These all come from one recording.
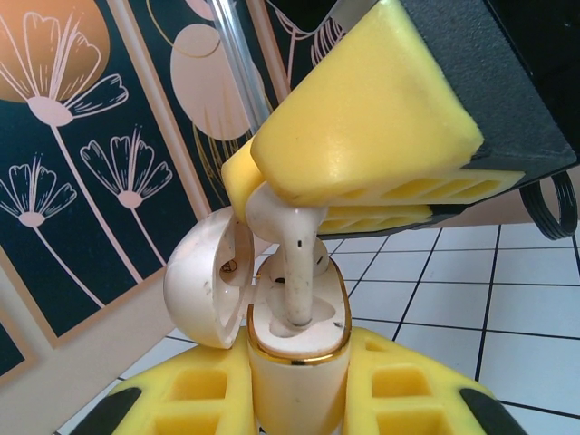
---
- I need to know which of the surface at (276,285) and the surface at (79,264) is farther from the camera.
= surface at (79,264)
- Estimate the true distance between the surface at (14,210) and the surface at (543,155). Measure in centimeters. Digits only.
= 58.3
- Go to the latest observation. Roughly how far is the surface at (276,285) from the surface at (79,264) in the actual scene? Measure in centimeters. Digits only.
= 55.1
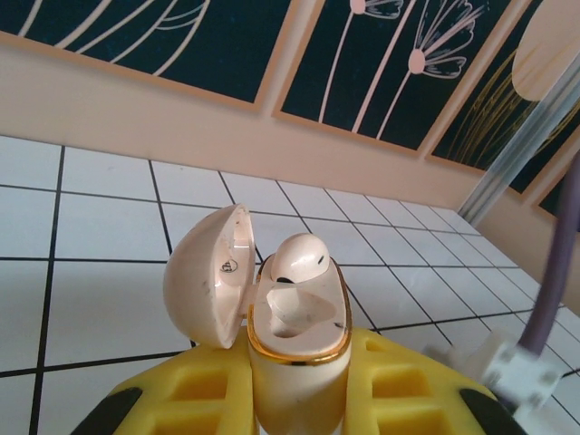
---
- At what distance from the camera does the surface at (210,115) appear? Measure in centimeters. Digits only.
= 48.1
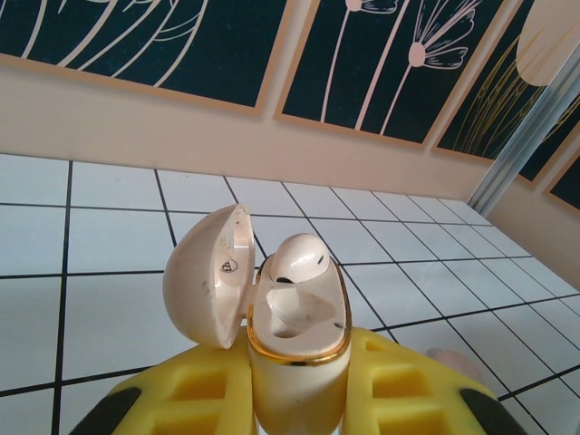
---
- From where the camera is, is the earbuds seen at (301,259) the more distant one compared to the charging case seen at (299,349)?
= yep
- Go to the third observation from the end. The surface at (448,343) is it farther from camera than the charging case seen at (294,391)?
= yep
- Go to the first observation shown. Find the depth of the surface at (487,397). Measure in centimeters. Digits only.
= 6.0
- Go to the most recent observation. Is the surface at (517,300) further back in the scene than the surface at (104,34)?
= yep
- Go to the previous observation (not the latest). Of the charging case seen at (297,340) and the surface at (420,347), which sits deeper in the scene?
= surface at (420,347)
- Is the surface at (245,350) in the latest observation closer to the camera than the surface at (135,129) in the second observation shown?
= yep
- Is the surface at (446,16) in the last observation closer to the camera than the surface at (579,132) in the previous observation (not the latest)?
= yep
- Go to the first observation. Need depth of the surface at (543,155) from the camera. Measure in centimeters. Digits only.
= 7.0
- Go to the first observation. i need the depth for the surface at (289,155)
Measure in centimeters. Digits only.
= 6.5
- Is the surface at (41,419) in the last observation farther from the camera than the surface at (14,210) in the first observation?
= nope
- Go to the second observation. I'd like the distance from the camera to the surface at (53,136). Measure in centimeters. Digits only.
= 42.1
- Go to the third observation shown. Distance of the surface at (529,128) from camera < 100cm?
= yep
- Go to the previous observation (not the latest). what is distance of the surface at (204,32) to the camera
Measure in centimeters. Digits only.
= 41.6
